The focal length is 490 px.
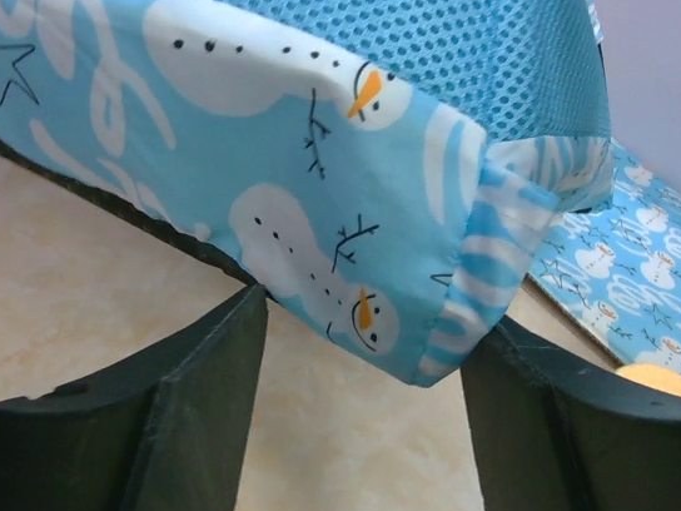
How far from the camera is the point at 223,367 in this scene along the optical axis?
10.8cm

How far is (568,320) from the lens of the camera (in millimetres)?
393

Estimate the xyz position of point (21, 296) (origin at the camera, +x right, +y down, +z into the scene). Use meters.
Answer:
(-0.183, 0.023, 0.285)

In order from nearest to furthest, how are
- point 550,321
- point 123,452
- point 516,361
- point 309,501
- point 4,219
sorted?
1. point 123,452
2. point 516,361
3. point 309,501
4. point 4,219
5. point 550,321

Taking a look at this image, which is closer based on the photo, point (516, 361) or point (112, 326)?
point (516, 361)

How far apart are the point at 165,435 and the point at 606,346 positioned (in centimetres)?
37.4

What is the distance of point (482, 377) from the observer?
115 mm

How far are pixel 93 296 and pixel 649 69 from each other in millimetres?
635

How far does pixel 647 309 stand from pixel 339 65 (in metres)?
0.41

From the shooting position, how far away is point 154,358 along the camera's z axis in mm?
92

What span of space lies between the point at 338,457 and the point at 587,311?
0.24 metres

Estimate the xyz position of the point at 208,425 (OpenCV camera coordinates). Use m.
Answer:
(-0.026, 0.034, 0.099)

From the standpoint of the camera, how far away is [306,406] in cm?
28.6

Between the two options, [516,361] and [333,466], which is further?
[333,466]

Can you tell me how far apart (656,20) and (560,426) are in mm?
648

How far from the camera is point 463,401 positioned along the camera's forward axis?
0.32 m

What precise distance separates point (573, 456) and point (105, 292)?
0.959ft

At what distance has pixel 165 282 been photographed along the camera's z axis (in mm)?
317

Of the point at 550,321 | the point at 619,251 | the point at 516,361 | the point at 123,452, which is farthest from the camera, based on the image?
the point at 619,251

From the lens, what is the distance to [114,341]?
28.2 centimetres

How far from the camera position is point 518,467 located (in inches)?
3.54

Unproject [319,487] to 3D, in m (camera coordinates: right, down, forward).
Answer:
(-0.011, 0.121, 0.259)

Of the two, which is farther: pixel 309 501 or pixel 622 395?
pixel 309 501
